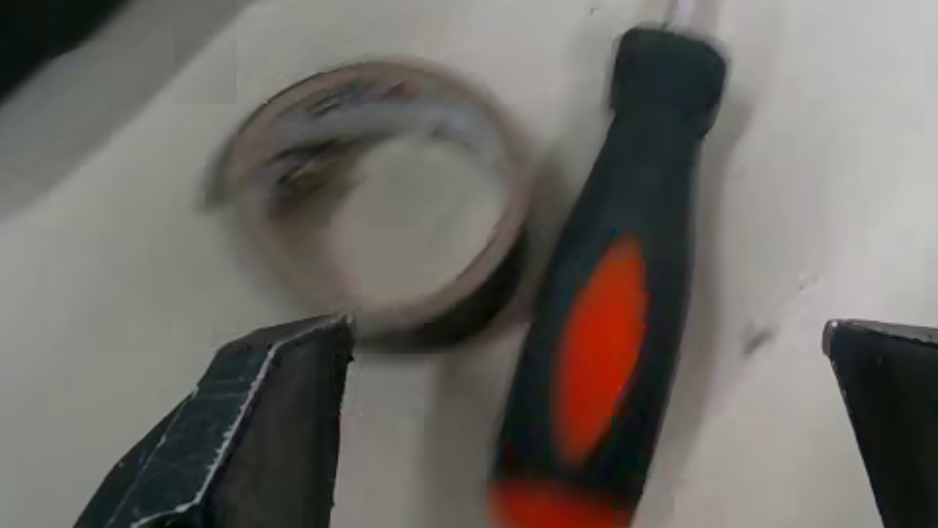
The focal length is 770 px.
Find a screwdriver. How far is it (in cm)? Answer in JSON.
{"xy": [591, 390], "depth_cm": 12.2}
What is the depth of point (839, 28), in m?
0.154
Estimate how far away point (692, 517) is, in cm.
12.2
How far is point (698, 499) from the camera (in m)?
0.123
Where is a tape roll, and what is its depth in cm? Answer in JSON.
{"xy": [286, 167], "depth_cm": 14.0}
